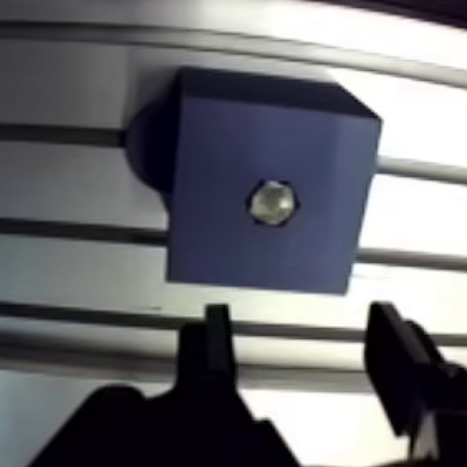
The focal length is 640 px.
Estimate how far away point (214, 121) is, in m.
0.220
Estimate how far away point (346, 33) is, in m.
0.270
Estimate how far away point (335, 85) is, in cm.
27.5
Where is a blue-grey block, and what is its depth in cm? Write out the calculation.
Pixel: (279, 129)
Endpoints: (174, 174), (366, 192)
Apparent size = √((366 - 174)² + (192 - 174)²) = 193 px
Physical size ≈ 7.2 cm
Depth = focal length · physical size / apparent size = 640 · 7.2 / 193 = 23.9 cm
